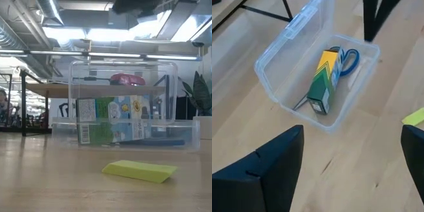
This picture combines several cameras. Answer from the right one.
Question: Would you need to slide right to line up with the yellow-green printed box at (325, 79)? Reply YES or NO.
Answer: NO

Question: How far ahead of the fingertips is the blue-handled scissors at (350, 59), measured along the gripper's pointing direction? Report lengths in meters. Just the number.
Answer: 0.387

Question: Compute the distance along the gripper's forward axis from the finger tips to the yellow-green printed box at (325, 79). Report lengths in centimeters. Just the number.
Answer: 26.1

